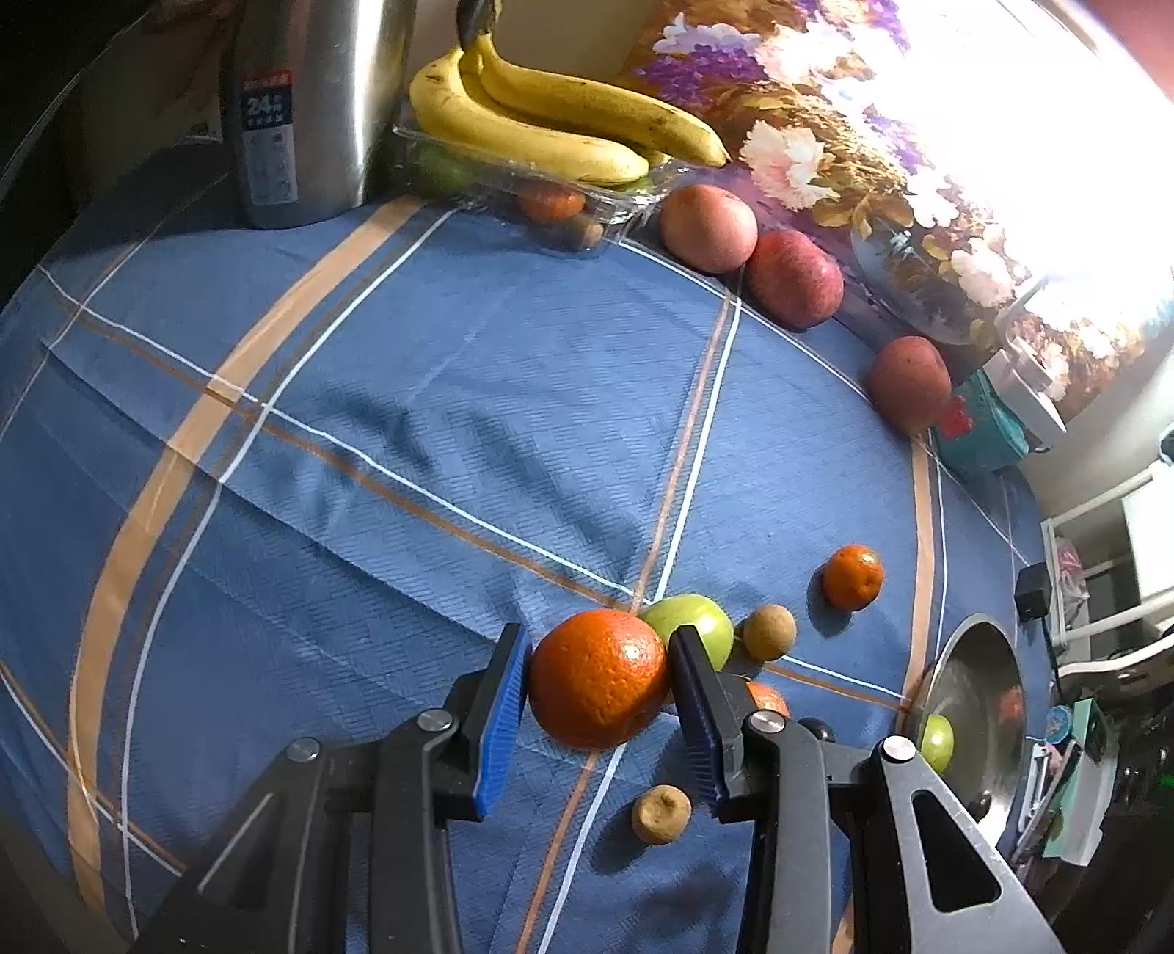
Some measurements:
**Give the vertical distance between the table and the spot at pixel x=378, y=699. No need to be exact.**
0.00m.

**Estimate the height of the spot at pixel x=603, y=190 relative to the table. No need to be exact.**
0.05m.

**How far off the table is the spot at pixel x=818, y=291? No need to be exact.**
0.04m.

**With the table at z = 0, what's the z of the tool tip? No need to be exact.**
0.05m.

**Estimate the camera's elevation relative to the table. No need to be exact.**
0.18m.

